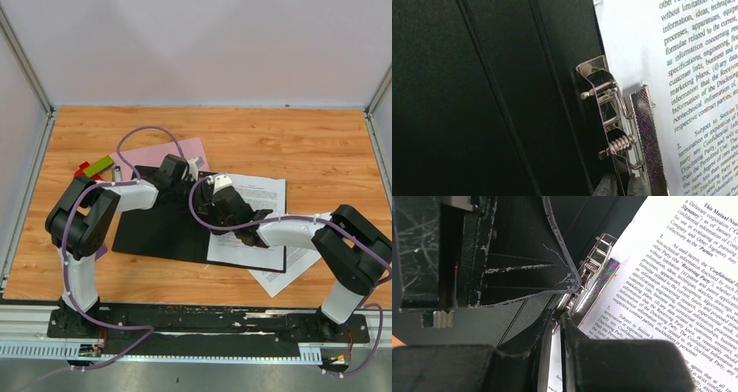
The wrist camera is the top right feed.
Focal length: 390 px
### What's the depth to point column 459, row 15? Reply in plain English.
Around 11.3 cm.

### From where the camera is, is the clip at column 619, row 115 the more distant one compared to point column 472, row 116? Answer yes or no.
Yes

### Need to know the nearer one: point column 704, row 153 or point column 674, row 6. Reply in plain English.
Should be point column 674, row 6.

### nearer the camera? point column 517, row 142 or point column 395, row 21
Reply in plain English.
Point column 395, row 21 is nearer.

### Tell me the distance from the camera to point column 504, row 113. Reply in plain English.
Its depth is about 12.5 cm.

